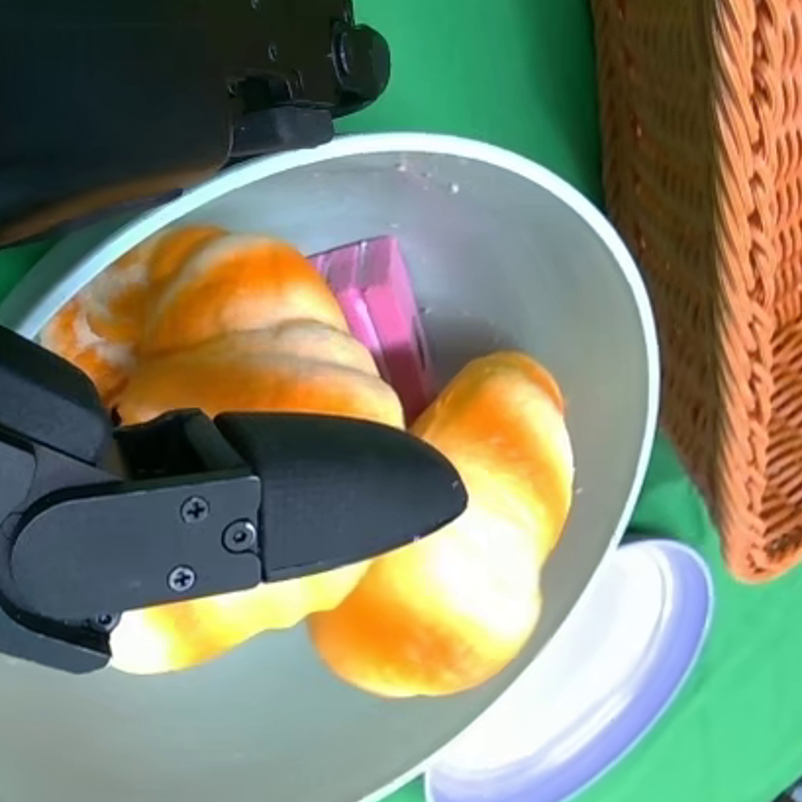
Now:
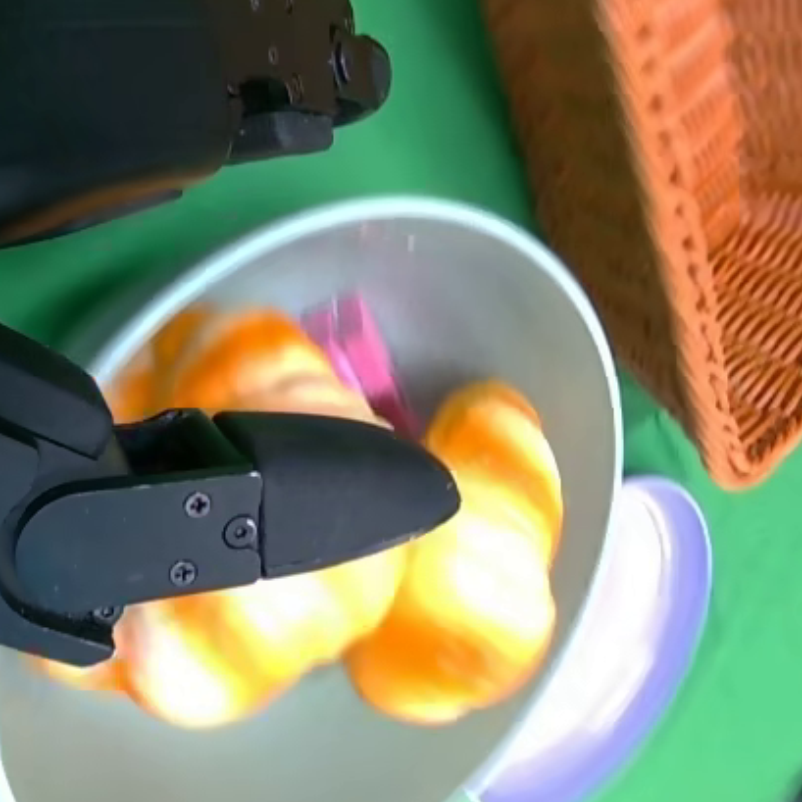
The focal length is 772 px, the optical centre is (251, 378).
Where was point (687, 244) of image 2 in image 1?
[755, 354]
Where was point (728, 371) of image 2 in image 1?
[770, 463]
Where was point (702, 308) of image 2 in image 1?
[755, 417]
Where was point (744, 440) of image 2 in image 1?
[768, 535]
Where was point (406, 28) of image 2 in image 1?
[511, 67]
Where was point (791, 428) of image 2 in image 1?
out of view
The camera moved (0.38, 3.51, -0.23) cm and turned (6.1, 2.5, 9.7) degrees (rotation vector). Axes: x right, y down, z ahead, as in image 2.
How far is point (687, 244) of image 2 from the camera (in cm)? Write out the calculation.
Same point in image 1: (755, 354)
Lens distortion: too large to triangulate
Depth by eye ~ 24.1 cm
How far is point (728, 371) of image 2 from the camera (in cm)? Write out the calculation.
Same point in image 1: (770, 463)
Lens distortion: too large to triangulate
Depth by eye ~ 33.6 cm
